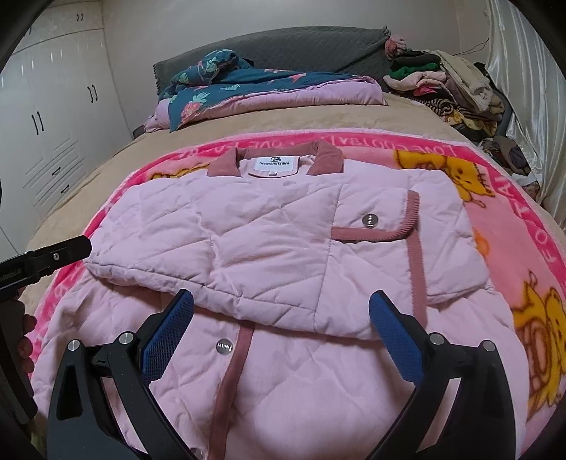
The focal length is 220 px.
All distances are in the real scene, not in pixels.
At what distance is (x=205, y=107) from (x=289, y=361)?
3.884 feet

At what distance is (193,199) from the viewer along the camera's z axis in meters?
0.22

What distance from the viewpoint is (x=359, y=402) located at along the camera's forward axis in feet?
0.33

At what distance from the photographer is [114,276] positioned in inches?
6.70

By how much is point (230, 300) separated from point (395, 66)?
69.10 inches

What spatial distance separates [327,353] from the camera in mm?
134

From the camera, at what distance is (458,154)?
399 millimetres

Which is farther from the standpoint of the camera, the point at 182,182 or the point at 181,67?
the point at 181,67

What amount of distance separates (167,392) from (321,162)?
345mm

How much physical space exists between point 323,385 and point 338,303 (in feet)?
0.19

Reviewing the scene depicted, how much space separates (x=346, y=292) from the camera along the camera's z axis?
13.8 centimetres

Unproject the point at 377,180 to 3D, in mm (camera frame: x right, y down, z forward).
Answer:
(118, -63, 243)

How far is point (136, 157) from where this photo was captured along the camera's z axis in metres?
0.81

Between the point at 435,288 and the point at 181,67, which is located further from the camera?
the point at 181,67

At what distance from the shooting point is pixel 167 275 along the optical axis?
0.15 metres

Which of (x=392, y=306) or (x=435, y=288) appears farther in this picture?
(x=435, y=288)

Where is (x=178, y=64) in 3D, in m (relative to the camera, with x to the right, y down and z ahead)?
(-0.939, -1.518, 1.355)

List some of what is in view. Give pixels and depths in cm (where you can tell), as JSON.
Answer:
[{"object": "pale pink quilted jacket", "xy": [283, 241], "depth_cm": 17.2}, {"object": "grey headboard", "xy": [301, 46], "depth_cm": 126.3}, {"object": "bright pink cartoon blanket", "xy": [495, 184]}, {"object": "silver snap button", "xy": [224, 346], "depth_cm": 14.8}, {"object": "folded floral quilt", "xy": [247, 88], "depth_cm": 97.3}]
